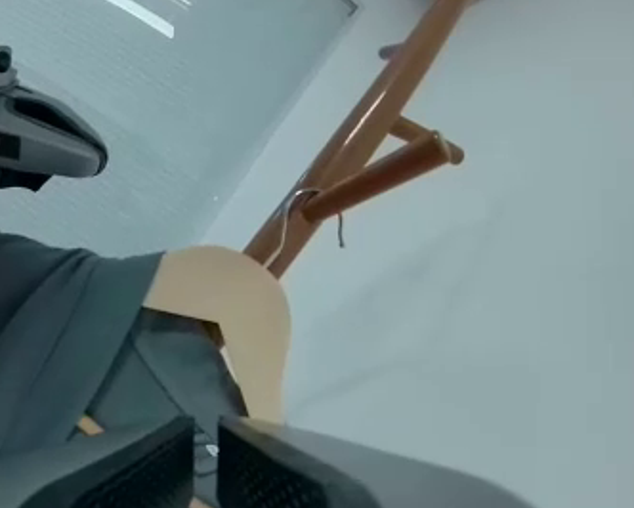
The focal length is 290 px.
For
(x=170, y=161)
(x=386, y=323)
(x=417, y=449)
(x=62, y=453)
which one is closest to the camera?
(x=62, y=453)

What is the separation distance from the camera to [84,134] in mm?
146

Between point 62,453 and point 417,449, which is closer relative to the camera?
point 62,453

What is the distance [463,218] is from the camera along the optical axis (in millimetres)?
583

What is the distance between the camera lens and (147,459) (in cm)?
6.3

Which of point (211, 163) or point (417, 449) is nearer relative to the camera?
point (417, 449)

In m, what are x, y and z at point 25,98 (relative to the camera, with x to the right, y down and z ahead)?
(-0.187, -0.120, 0.120)

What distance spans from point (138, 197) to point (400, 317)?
0.713m

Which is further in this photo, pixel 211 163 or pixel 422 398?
pixel 211 163

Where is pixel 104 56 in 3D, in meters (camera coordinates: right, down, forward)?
(-0.549, -0.602, 0.593)

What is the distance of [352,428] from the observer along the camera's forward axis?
43.3 cm

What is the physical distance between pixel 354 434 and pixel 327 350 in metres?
0.192

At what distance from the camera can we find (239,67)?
829mm

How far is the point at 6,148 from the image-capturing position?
10.6 cm

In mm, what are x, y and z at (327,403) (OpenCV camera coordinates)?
(31, 264, 495)

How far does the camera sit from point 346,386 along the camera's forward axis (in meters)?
0.500

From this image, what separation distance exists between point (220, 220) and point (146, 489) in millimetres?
837

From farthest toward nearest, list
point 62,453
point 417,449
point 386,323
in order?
point 386,323, point 417,449, point 62,453

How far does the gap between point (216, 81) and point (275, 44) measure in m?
0.258

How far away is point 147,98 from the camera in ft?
2.239

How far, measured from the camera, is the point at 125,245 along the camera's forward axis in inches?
26.94

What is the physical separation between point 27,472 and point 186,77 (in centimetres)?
96.8

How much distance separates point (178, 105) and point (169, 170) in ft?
0.663
